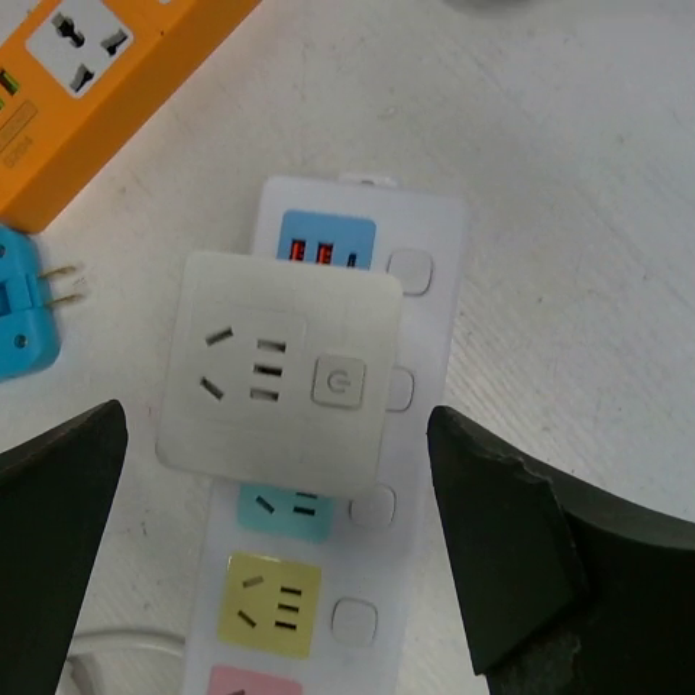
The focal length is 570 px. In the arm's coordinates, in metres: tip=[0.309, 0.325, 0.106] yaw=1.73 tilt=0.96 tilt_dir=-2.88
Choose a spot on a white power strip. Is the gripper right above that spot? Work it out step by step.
White power strip: pixel (303, 590)
Where the gripper would land: (274, 418)
Offset right in the image ≈ 0.001 m
Offset up in the image ≈ -0.064 m
Image right, in the arm's axes = (cos(yaw), sin(yaw)) = (cos(1.73), sin(1.73)) = (-0.159, 0.987)
Image up, in the arm's axes = (-sin(yaw), cos(yaw)) = (-0.987, -0.159)
Move = offset right × image right + offset up × image up = 0.001 × (-0.159, 0.987) + (-0.064) × (-0.987, -0.159) = (0.063, 0.011) m
Target = tip + move = (0.309, 0.325) + (0.063, 0.011) = (0.372, 0.336) m
Length of the move = √(0.063² + 0.011²) = 0.064 m
Lined up (within 0.02 m)? 0.064 ≥ 0.02, so no
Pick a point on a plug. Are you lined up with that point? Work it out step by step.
Plug: pixel (284, 346)
Where the gripper would land: (274, 418)
Offset right in the image ≈ 0.003 m
Offset up in the image ≈ 0.019 m
Image right, in the arm's axes = (cos(yaw), sin(yaw)) = (cos(1.73), sin(1.73)) = (-0.159, 0.987)
Image up, in the arm's axes = (-sin(yaw), cos(yaw)) = (-0.987, -0.159)
Move = offset right × image right + offset up × image up = 0.003 × (-0.159, 0.987) + 0.019 × (-0.987, -0.159) = (-0.019, 0.000) m
Target = tip + move = (0.309, 0.325) + (-0.019, 0.000) = (0.290, 0.325) m
Length of the move = √((-0.019)² + 0.000²) = 0.019 m
Lined up (within 0.02 m)? 0.019 < 0.02, so yes
